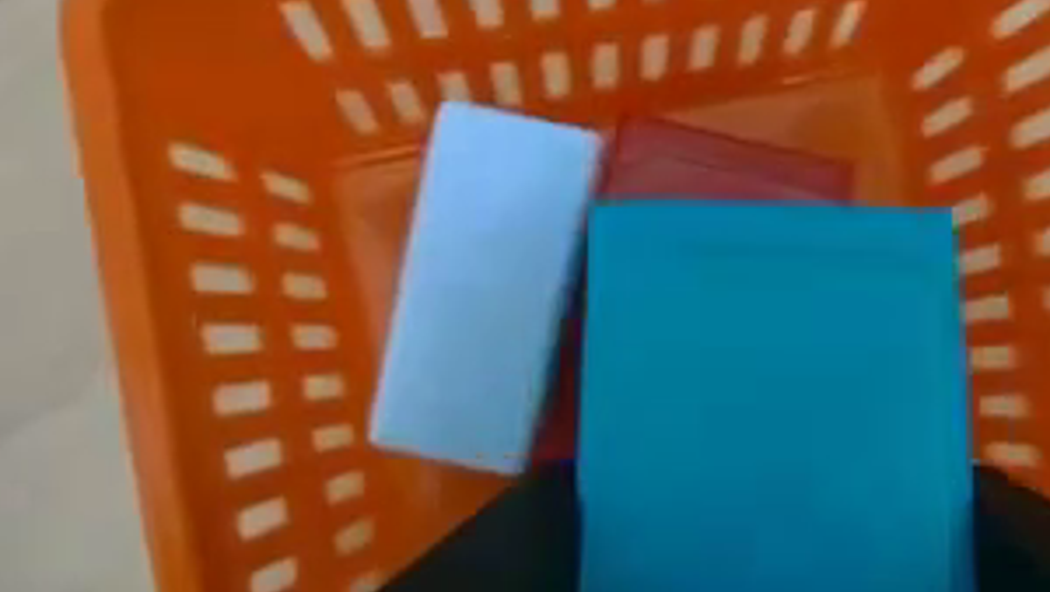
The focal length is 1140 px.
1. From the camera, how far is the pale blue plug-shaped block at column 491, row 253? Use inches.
4.2 inches, roughly.
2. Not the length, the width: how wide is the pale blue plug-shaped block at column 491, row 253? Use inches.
Looks like 0.6 inches.
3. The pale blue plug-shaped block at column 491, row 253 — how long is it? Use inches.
I'd guess 1.3 inches.
